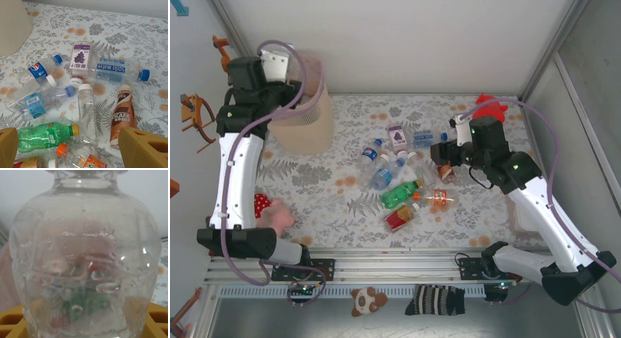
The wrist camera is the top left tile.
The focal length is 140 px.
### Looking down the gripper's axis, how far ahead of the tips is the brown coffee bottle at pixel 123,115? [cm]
18.2

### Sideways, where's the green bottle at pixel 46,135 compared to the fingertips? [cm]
left: 5.2

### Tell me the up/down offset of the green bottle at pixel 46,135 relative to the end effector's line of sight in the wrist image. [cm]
down: 18.9

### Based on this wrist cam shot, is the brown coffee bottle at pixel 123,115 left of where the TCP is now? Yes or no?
no

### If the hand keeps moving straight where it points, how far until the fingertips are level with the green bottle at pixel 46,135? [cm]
17.6

